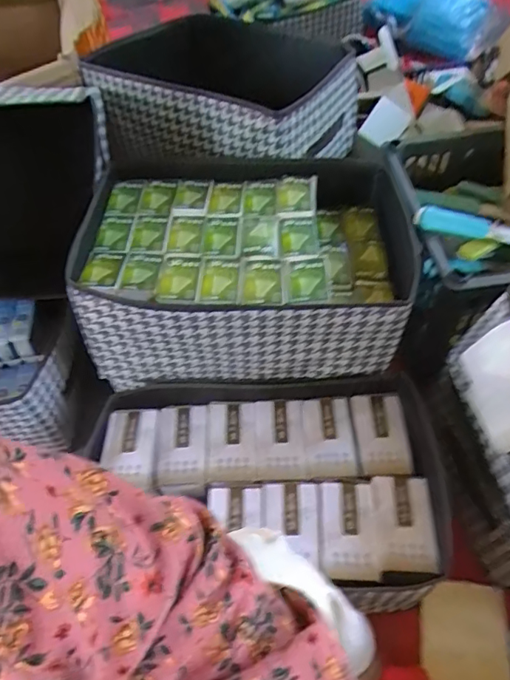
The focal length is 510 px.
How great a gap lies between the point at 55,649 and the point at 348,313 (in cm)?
47.8

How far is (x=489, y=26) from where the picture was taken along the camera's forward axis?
160.5 centimetres

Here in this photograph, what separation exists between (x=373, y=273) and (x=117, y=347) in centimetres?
37.0

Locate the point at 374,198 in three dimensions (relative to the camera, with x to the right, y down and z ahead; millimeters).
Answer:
(183, -217, 784)

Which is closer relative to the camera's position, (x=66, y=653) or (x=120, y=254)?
(x=66, y=653)

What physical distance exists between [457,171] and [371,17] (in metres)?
0.92

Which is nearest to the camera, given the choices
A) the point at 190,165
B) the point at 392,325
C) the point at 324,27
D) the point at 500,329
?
the point at 500,329

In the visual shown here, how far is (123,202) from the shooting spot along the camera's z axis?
0.78m

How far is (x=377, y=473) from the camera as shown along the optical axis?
68.9 centimetres

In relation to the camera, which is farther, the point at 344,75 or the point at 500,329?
the point at 344,75

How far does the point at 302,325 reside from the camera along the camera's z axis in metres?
0.62

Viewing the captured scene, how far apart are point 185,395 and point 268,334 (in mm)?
189

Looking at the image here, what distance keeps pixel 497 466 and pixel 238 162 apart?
594 mm

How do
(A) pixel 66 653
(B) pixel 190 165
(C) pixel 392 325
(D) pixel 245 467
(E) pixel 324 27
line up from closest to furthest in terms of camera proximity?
(A) pixel 66 653, (C) pixel 392 325, (D) pixel 245 467, (B) pixel 190 165, (E) pixel 324 27

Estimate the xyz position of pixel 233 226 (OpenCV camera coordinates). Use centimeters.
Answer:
(-3.2, -16.5, 74.1)

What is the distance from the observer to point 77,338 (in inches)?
34.86

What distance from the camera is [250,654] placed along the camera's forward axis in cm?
24.6

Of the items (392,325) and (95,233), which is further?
(95,233)

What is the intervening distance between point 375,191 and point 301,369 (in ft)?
1.00

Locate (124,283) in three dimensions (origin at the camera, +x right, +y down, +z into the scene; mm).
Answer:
(-168, -73, 657)

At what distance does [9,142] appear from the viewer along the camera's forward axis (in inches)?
28.56

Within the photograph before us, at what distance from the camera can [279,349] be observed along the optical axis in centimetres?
66.3

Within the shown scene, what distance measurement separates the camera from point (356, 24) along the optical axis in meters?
1.57
